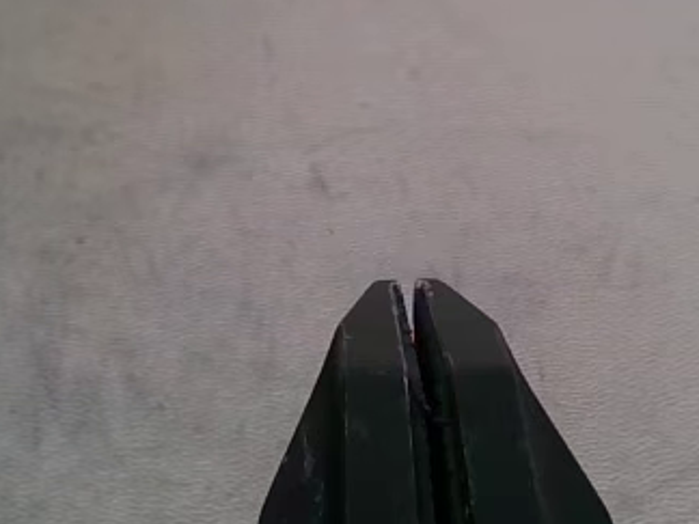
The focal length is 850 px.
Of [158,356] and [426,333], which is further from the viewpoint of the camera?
[158,356]

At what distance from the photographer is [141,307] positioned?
0.138 m

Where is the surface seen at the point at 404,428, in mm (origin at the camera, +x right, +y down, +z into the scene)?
(5, 14, 75)

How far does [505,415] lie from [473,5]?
12.3cm

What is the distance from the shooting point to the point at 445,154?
160mm

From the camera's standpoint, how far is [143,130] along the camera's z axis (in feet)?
0.508

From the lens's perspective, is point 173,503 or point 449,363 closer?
point 449,363

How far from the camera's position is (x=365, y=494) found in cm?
6.9

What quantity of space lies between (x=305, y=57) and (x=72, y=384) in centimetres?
7.8

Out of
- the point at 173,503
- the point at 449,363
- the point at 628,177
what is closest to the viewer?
the point at 449,363

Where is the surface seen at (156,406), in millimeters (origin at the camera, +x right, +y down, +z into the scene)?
(-30, 22, 131)

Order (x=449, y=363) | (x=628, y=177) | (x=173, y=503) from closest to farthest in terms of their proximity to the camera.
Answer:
(x=449, y=363) → (x=173, y=503) → (x=628, y=177)

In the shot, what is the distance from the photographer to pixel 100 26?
0.163 meters

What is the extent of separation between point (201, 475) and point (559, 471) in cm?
6.8

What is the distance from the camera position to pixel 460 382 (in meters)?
0.079

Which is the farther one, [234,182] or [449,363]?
[234,182]

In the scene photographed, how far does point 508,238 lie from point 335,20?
5.9 cm

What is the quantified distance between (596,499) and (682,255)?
0.094m

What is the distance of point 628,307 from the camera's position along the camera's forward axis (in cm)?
14.9

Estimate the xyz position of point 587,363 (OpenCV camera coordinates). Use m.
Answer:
(0.039, 0.016, 0.143)

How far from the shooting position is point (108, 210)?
5.76 inches

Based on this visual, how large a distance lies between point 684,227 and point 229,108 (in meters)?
0.087

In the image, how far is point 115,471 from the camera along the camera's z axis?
0.125 metres
